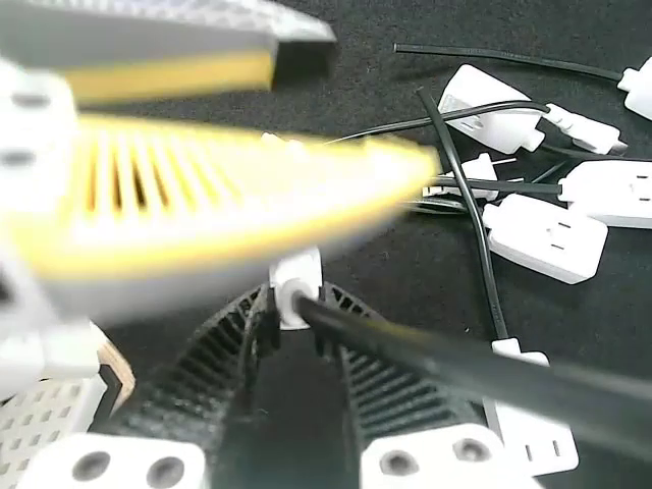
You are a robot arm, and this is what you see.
Input: Work out how far the surface at (543, 278) is from the camera's viewpoint.
[1] 235 millimeters
[2] 158 millimeters
Output: 1
Input: What distance separates the surface at (613, 84) from the camera?
[1] 98 millimeters
[2] 59 millimeters
[3] 270 millimeters
[4] 163 millimeters
Output: 3
Input: closest to cam between the surface at (383, 66) and the surface at (166, 351)?
[1] the surface at (166, 351)
[2] the surface at (383, 66)
Output: 1
Input: In the actual world, the surface at (166, 351) is how far from the surface at (447, 122)?
[1] 107 millimeters
[2] 626 millimeters
[3] 347 millimeters
[4] 193 millimeters
Output: 4
Input: Distance of the surface at (296, 32) from camera < 50 millimeters?
[1] No
[2] Yes
Output: 1
Input: What is the depth value of the surface at (447, 122)?
[1] 161 millimeters
[2] 259 millimeters
[3] 416 millimeters
[4] 100 millimeters
Output: 2
Input: Taking depth into account, what's the distance between the surface at (137, 121) and the surface at (296, 32)?
[1] 102 millimeters
[2] 200 millimeters
Output: 2
